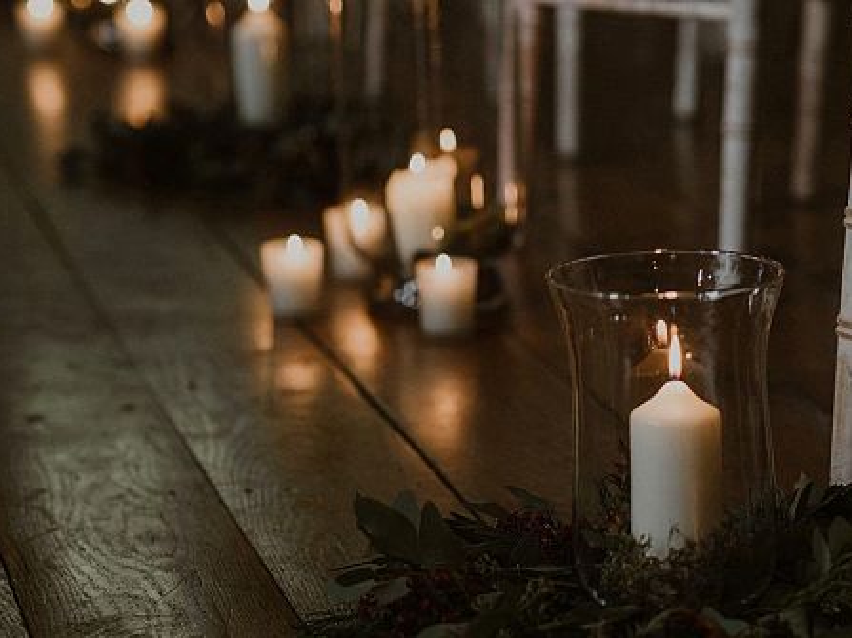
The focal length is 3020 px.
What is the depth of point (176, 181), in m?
3.886
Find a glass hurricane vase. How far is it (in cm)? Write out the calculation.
Pixel: (666, 393)
Opposite edges: (658, 557), (673, 252)
Span in pixels = √((673 - 658)² + (557 - 252)²) = 305 px
Physical span ≈ 21.7 cm
Depth = focal length × physical span / span in pixels = 3020 × 21.7 / 305 = 214.9 cm
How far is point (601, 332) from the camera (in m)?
2.149
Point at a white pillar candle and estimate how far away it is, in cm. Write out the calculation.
Pixel: (675, 463)
Opposite edges: (668, 555), (677, 336)
Span in pixels = √((677 - 668)² + (555 - 336)²) = 219 px
Physical span ≈ 15.4 cm
Depth = focal length × physical span / span in pixels = 3020 × 15.4 / 219 = 212.4 cm
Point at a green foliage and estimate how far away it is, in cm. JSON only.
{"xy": [666, 623], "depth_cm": 207.9}
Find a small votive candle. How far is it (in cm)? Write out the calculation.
Pixel: (294, 275)
Opposite edges: (290, 237), (296, 317)
Span in pixels = √((296 - 290)² + (317 - 237)²) = 80 px
Physical span ≈ 8.3 cm
Depth = focal length × physical span / span in pixels = 3020 × 8.3 / 80 = 313.3 cm
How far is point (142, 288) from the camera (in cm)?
329.0
